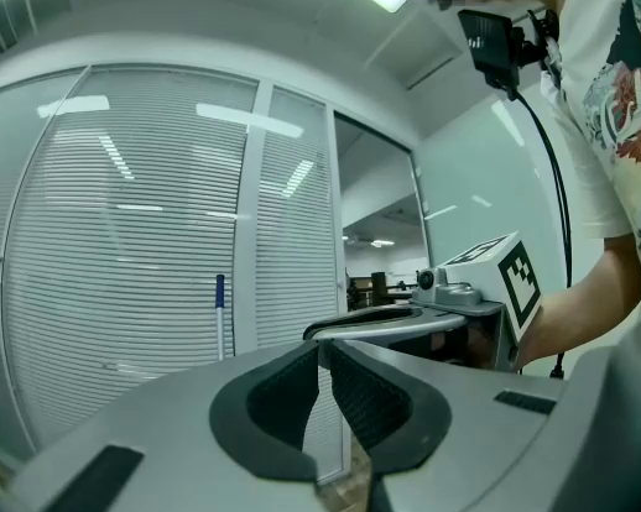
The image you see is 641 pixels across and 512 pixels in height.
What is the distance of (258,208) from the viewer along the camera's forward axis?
0.840m

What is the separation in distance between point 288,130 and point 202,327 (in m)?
1.134

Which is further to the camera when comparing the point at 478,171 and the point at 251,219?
the point at 478,171

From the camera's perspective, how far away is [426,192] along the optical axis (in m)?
1.511

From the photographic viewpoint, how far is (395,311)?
0.169 meters

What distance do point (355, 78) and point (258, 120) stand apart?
132.8 centimetres

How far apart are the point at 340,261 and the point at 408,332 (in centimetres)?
91.2

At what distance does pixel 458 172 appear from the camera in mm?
1224

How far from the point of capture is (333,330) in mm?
123

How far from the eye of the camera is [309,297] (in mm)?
910

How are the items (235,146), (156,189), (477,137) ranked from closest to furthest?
(156,189)
(235,146)
(477,137)

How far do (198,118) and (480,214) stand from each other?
1927 mm

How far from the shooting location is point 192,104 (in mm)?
743

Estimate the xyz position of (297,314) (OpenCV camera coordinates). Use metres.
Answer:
(-0.108, 0.279, 0.863)

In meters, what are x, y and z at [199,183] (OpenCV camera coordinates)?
(-0.552, -0.327, 0.732)

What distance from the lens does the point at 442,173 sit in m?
1.351

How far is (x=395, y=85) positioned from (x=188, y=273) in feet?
9.639

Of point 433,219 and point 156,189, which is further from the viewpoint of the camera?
point 433,219

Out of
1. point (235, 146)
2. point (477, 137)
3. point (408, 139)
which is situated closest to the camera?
point (235, 146)

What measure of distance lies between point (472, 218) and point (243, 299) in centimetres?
160.3

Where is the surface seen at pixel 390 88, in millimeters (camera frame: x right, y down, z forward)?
(844, -2011, 1693)

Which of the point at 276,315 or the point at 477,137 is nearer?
the point at 276,315

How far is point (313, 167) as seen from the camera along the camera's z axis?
103.0 cm
